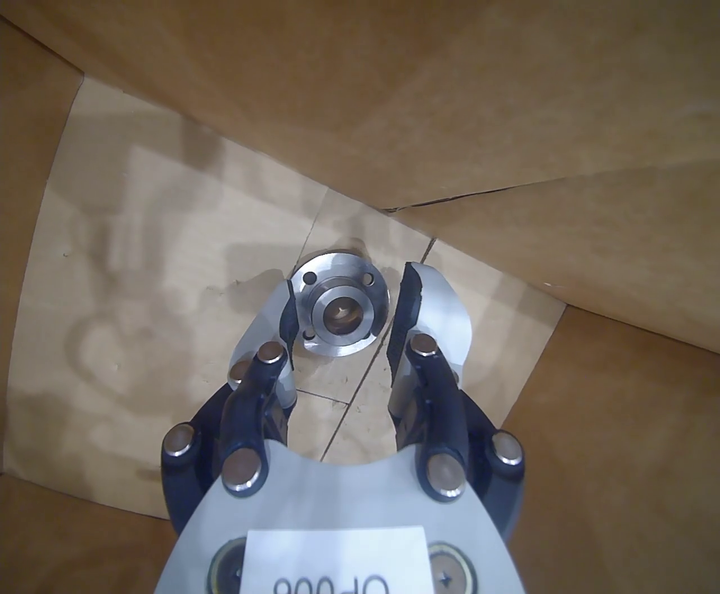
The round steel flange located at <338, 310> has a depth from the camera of thirteen centimetres.
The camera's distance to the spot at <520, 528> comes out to fifteen centimetres.
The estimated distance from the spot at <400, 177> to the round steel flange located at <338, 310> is eight centimetres.
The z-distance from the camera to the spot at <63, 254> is twelve centimetres.
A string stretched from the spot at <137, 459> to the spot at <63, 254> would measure twelve centimetres.
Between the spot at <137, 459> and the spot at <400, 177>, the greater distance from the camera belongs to the spot at <137, 459>.
